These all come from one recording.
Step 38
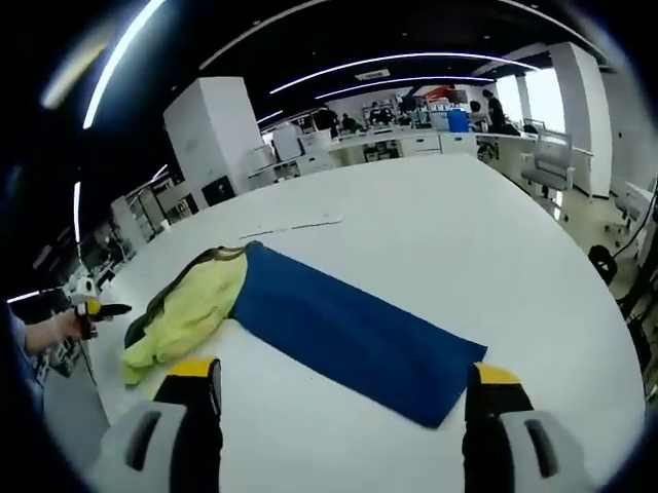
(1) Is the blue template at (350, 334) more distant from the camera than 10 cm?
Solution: Yes
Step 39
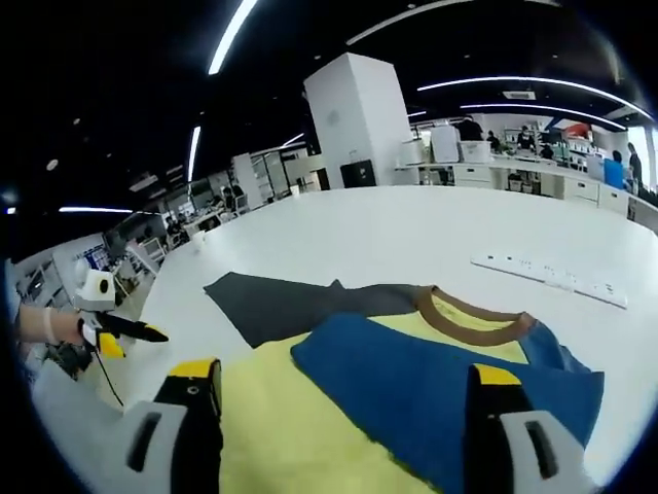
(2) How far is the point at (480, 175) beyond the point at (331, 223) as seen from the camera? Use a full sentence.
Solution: The point at (480, 175) sits deeper in the scene than the point at (331, 223), by 98.4 cm.
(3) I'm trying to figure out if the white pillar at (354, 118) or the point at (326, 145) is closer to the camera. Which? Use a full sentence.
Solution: For the white pillar at (354, 118) versus the point at (326, 145), closer to the camera is the white pillar at (354, 118).
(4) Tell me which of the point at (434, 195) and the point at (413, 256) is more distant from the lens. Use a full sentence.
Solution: Of the pair the point at (434, 195) and the point at (413, 256), the one farther out is the point at (434, 195).
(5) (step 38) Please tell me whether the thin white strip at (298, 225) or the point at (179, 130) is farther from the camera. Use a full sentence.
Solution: When the thin white strip at (298, 225) and the point at (179, 130) are compared by camera distance, the farther is the point at (179, 130).
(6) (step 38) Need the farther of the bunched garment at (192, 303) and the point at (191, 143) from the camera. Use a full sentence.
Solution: When the bunched garment at (192, 303) and the point at (191, 143) are compared by camera distance, the farther is the point at (191, 143).
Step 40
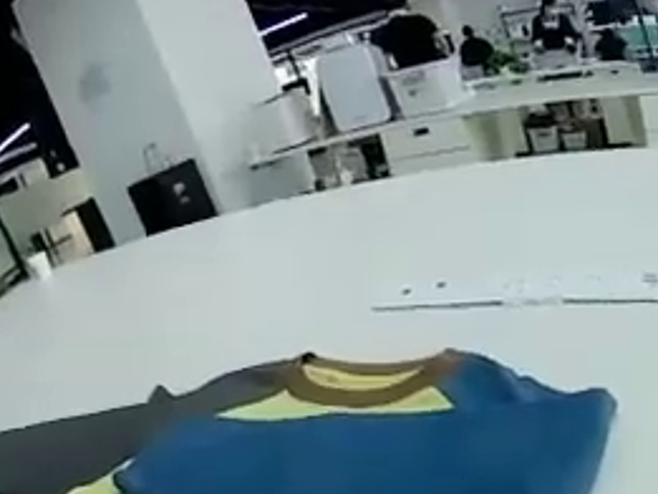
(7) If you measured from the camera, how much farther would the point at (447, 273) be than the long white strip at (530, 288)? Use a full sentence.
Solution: The depth of the point at (447, 273) minus the depth of the long white strip at (530, 288) comes out to 8.5 cm.
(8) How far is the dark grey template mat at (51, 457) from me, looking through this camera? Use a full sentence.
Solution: The dark grey template mat at (51, 457) lies at roughly 39.2 cm from the camera.
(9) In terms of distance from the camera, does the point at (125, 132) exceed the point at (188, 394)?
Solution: Yes
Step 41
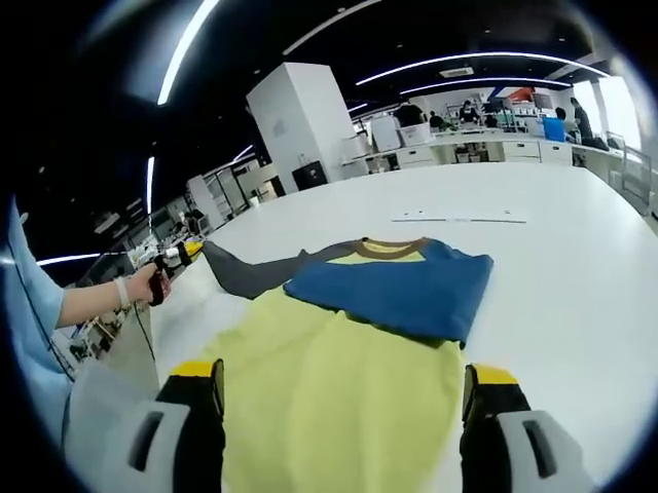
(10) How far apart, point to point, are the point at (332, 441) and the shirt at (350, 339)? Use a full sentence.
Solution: Measured point to point, the point at (332, 441) and the shirt at (350, 339) are 11.0 cm apart.
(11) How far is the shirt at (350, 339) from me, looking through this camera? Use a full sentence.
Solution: From the viewpoint of this photo, the shirt at (350, 339) is 22.1 cm away.
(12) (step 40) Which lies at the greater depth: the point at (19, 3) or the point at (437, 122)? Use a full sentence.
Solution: From the camera's viewpoint, the farther of the point at (19, 3) and the point at (437, 122) is the point at (19, 3).
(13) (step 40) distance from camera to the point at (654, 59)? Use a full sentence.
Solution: The scene depth at the point at (654, 59) is 441.3 cm.
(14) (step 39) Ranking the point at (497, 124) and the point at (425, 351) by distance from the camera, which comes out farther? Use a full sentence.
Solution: Comparing how far the point at (497, 124) and the point at (425, 351) are from the camera, the farther is the point at (497, 124).
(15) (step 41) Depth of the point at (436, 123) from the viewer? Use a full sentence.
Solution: The point at (436, 123) is at a depth of 415.8 cm.
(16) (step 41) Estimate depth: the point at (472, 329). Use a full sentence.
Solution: From where the picture was taken, the point at (472, 329) is about 17.9 cm away.
